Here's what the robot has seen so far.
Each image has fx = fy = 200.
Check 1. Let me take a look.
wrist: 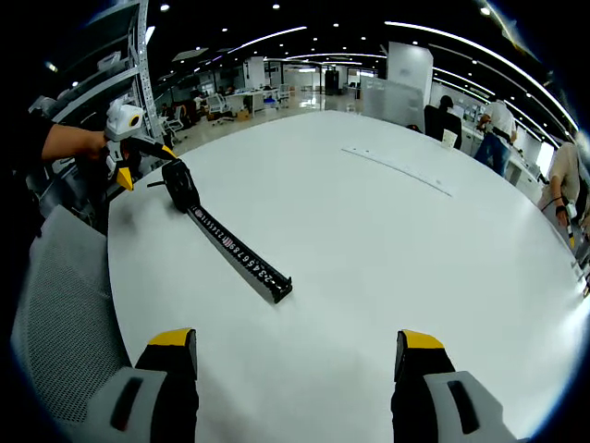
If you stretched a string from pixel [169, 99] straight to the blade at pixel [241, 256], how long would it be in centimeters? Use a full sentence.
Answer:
The straight-line distance between pixel [169, 99] and the blade at pixel [241, 256] is 579cm.
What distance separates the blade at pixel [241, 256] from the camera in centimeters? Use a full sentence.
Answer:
The blade at pixel [241, 256] lies at roughly 22cm from the camera.
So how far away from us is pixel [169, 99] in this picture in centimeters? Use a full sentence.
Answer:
Pixel [169, 99] sits 364cm from the camera.
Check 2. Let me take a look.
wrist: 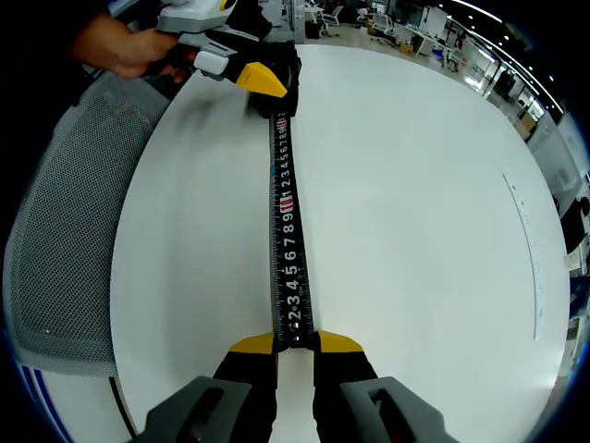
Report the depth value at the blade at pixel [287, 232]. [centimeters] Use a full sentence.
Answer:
The camera is separated from the blade at pixel [287, 232] by 13cm.
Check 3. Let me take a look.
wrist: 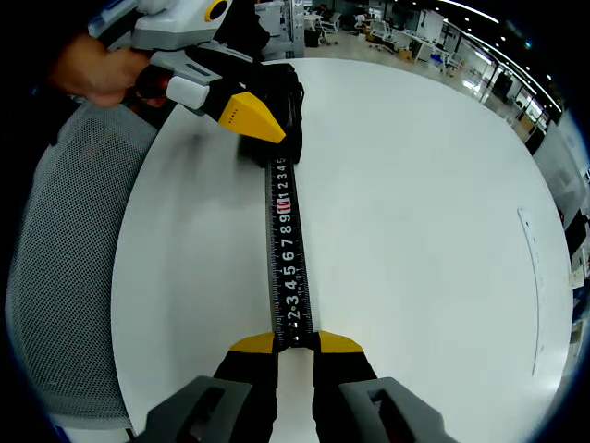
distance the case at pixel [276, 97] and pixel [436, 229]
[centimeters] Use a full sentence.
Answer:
Going straight from the case at pixel [276, 97] to pixel [436, 229] covers 19cm.
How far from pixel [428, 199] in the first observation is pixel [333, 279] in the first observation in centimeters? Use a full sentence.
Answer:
Pixel [428, 199] in the first observation lies at a distance from pixel [333, 279] in the first observation of about 26cm.
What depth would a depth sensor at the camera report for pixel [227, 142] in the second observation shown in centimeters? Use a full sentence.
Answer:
The camera sees pixel [227, 142] in the second observation shown at a depth of 20cm.
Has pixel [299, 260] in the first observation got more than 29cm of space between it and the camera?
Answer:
No
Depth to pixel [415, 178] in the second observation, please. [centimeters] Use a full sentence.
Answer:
The estimated depth of pixel [415, 178] in the second observation from the camera is 17cm.
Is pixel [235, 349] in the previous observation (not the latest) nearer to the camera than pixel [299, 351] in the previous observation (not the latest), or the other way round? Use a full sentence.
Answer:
Of pixel [299, 351] in the previous observation (not the latest) and pixel [235, 349] in the previous observation (not the latest), the shallower in depth is pixel [235, 349] in the previous observation (not the latest).
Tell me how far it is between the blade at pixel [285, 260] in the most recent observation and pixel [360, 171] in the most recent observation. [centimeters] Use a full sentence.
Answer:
Taking depth into account, the blade at pixel [285, 260] in the most recent observation and pixel [360, 171] in the most recent observation are 12cm apart.
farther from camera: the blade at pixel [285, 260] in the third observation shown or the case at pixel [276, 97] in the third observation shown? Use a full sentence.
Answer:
Checking the blade at pixel [285, 260] in the third observation shown against the case at pixel [276, 97] in the third observation shown, the farther from the camera turns out to be the case.
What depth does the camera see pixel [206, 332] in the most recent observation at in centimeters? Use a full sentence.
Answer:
The z-distance from the camera to pixel [206, 332] in the most recent observation is 13cm.
